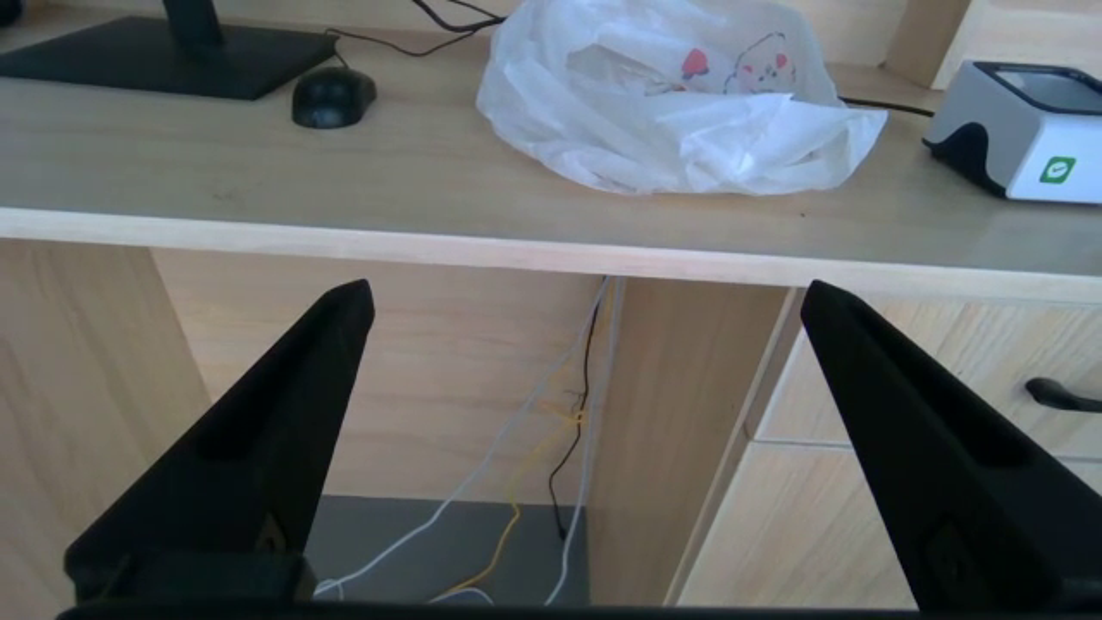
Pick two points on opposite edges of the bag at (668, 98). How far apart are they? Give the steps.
True span ≈ 23.9 cm
Endpoints: (477, 98), (837, 98)
Span in the image = 837 - 477 = 360 px
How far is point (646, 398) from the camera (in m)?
0.649
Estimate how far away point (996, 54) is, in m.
0.570
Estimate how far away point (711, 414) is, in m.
0.440
